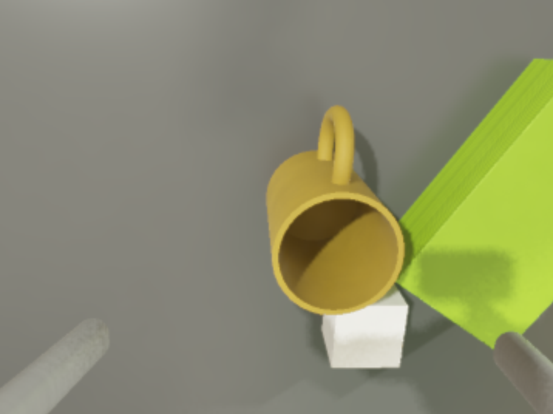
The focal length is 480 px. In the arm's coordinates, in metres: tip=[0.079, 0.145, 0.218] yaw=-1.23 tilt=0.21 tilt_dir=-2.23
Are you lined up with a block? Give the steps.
Block: pixel (368, 334)
Spot straight below the gripper: (272, 171)
Error right in the image: about 0.063 m
Error up in the image: about -0.101 m
Image right, in the arm's axes = (cos(yaw), sin(yaw)) = (cos(-1.23), sin(-1.23)) = (0.334, -0.942)
Image up, in the arm's axes = (-sin(yaw), cos(yaw)) = (0.942, 0.334)
Move = error right * image right + error up * image up = 0.063 * (0.334, -0.942) + (-0.101) * (0.942, 0.334) = (-0.074, -0.093) m
Goal = tip + move = (0.079, 0.145) + (-0.074, -0.093) = (0.005, 0.052) m
Length of the move = sqrt((-0.074)^2 + (-0.093)^2) = 0.119 m
Lined up (within 0.02 m)? 0.119 >= 0.02, so no
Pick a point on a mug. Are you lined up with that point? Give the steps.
Mug: pixel (331, 235)
Spot straight below the gripper: (272, 171)
Error right in the image: about 0.043 m
Error up in the image: about -0.047 m
Image right, in the arm's axes = (cos(yaw), sin(yaw)) = (cos(-1.23), sin(-1.23)) = (0.334, -0.942)
Image up, in the arm's axes = (-sin(yaw), cos(yaw)) = (0.942, 0.334)
Move = error right * image right + error up * image up = 0.043 * (0.334, -0.942) + (-0.047) * (0.942, 0.334) = (-0.030, -0.056) m
Goal = tip + move = (0.079, 0.145) + (-0.030, -0.056) = (0.049, 0.089) m
Length of the move = sqrt((-0.030)^2 + (-0.056)^2) = 0.064 m
Lined up (within 0.02 m)? 0.064 >= 0.02, so no
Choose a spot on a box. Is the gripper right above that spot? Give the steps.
Box: pixel (530, 198)
Spot straight below the gripper: (272, 171)
Error right in the image: about 0.158 m
Error up in the image: about -0.004 m
Image right, in the arm's axes = (cos(yaw), sin(yaw)) = (cos(-1.23), sin(-1.23)) = (0.334, -0.942)
Image up, in the arm's axes = (-sin(yaw), cos(yaw)) = (0.942, 0.334)
Move = error right * image right + error up * image up = 0.158 * (0.334, -0.942) + (-0.004) * (0.942, 0.334) = (0.049, -0.150) m
Goal = tip + move = (0.079, 0.145) + (0.049, -0.150) = (0.128, -0.005) m
Length of the move = sqrt(0.049^2 + (-0.150)^2) = 0.158 m
Lined up (within 0.02 m)? 0.158 >= 0.02, so no
